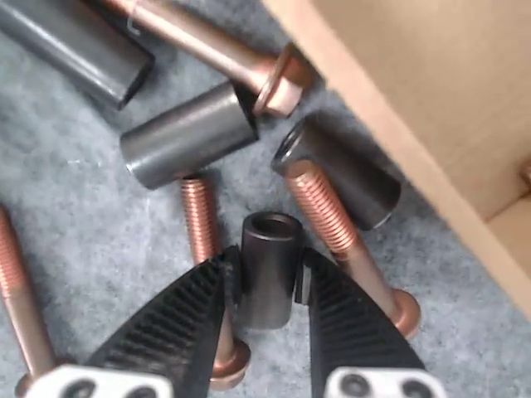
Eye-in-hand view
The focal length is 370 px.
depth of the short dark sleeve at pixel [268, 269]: 4 inches
